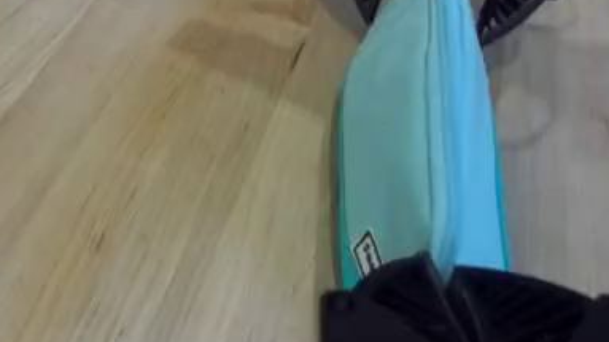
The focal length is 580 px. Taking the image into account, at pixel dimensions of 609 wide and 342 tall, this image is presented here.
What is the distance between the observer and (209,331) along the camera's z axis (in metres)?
0.264

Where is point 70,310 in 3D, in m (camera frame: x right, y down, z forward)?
(-0.107, 0.064, 0.262)

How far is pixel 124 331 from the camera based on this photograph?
0.850 ft

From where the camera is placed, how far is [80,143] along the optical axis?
12.61 inches

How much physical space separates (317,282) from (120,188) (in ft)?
0.377

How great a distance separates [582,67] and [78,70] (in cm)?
34.1

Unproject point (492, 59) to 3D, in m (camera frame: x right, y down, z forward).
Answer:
(0.131, -0.077, 0.411)

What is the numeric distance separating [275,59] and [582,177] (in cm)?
20.6

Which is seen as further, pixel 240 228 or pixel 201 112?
pixel 201 112

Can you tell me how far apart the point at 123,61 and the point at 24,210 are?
116 millimetres

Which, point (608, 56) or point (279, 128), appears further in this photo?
point (608, 56)

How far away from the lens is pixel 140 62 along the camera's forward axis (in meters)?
0.365

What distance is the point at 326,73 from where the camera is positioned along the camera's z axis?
0.380 metres

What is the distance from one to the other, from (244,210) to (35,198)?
105 mm

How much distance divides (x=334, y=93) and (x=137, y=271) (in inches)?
6.57

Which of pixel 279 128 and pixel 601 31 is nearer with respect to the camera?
pixel 279 128

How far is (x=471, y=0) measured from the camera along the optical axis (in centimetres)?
43.9

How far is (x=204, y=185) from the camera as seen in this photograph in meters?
0.314

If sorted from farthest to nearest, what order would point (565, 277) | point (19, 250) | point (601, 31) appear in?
point (601, 31)
point (565, 277)
point (19, 250)

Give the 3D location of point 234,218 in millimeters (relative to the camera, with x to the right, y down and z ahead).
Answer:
(-37, 25, 303)

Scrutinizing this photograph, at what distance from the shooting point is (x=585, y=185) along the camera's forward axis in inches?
13.81

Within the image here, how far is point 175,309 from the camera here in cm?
26.9

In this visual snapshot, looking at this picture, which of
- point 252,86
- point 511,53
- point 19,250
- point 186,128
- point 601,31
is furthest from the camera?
point 601,31
